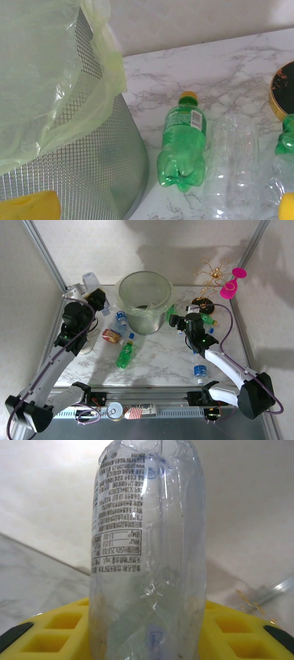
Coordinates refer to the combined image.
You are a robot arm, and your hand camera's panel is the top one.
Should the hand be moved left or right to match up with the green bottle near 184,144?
Right.
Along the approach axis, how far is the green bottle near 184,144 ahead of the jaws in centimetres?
17.7cm.
